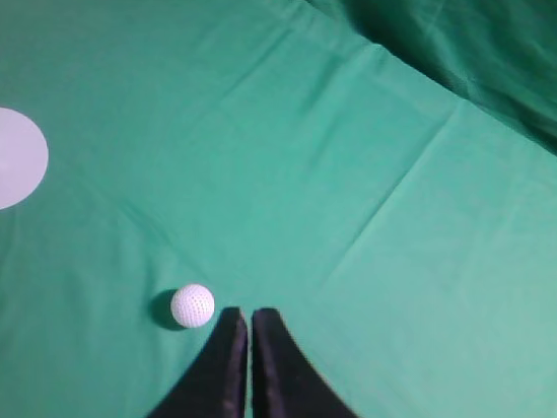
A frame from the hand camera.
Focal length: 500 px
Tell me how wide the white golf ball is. 40 mm
